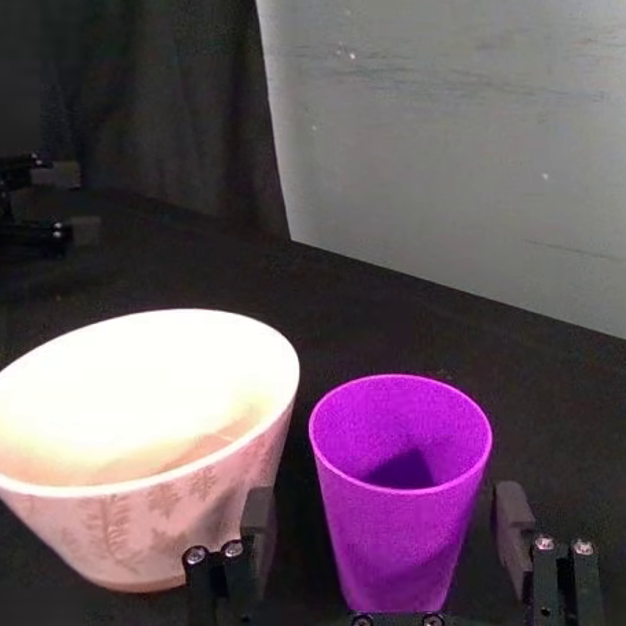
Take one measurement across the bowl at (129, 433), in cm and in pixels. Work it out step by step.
True size ≈ 12.8 cm
Opposite edges: (38, 536), (255, 320)
Size in the image = sqrt((255 - 38)^2 + (536 - 320)^2) = 306 px
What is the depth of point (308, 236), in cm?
102.3
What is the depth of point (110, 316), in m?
0.455
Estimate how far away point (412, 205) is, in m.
0.841
